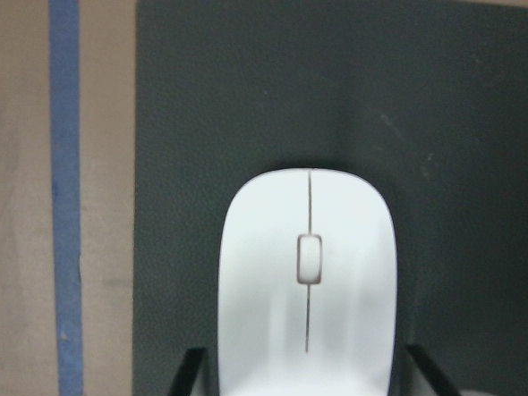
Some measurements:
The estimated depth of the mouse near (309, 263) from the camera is 13.2 cm.
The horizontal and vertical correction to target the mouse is 0.0 cm right and 4.5 cm up.
